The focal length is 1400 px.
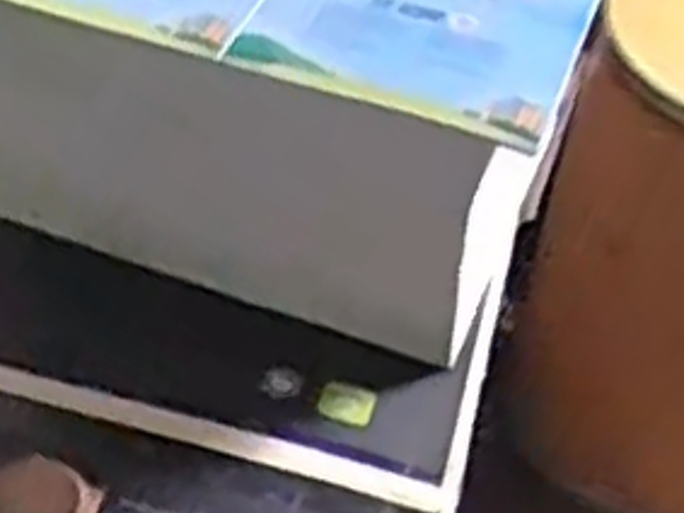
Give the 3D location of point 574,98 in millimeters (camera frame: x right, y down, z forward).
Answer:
(230, -158, 1430)

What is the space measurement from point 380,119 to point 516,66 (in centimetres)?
7.7

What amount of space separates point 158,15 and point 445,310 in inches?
8.02

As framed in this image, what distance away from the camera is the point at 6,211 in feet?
2.48

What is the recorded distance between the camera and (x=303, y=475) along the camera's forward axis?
25.84 inches

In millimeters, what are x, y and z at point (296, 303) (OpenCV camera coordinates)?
(-24, 25, 730)

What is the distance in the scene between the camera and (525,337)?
1.81 meters

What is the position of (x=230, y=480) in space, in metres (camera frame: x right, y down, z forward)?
(-0.052, 0.104, 0.650)

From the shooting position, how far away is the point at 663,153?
4.636ft

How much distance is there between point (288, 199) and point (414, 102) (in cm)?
8.8

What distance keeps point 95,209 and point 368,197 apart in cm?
15.6

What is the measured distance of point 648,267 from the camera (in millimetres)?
1598

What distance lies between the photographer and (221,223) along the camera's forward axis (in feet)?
2.35

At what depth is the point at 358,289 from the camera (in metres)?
0.71

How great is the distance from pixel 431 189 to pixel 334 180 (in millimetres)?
47

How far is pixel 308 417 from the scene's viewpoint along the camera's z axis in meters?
0.68

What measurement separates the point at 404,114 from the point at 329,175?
0.06 meters

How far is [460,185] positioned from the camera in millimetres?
660
